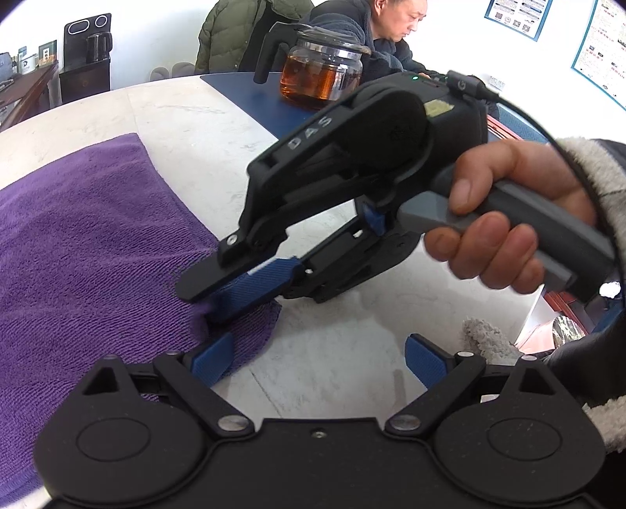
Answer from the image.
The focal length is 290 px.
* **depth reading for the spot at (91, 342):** 12.2 cm
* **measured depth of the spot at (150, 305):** 14.9 cm
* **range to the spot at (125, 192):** 20.1 cm
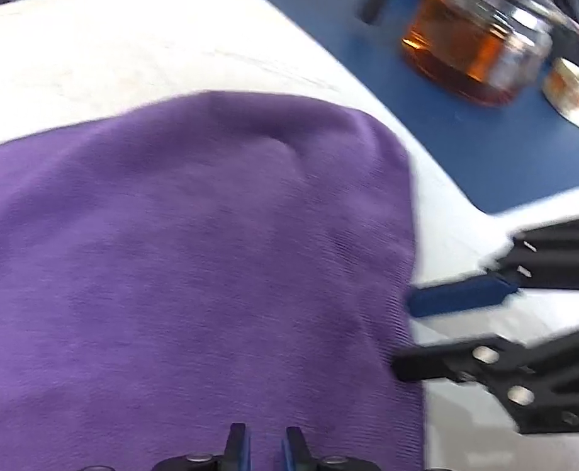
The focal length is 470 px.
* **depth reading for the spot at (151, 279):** 20.6 cm
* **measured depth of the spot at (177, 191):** 24.4 cm
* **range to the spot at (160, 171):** 25.0 cm
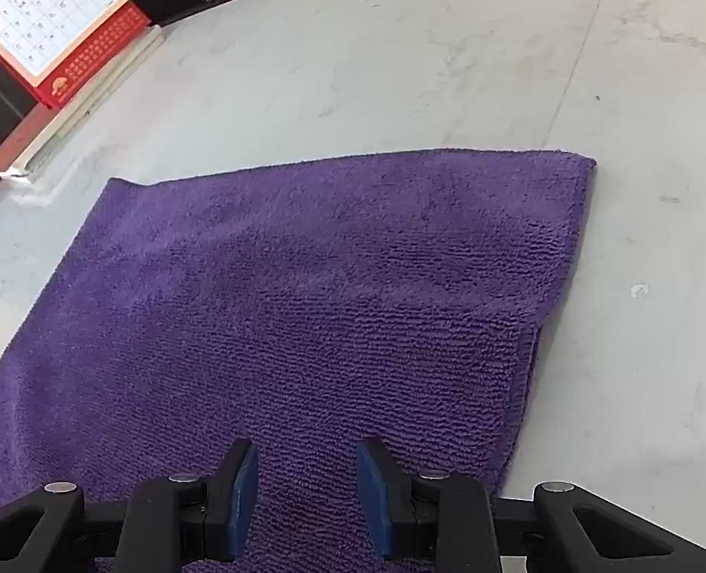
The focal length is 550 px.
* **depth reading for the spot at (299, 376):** 19.8 cm
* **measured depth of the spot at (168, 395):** 22.5 cm
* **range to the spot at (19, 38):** 54.0 cm
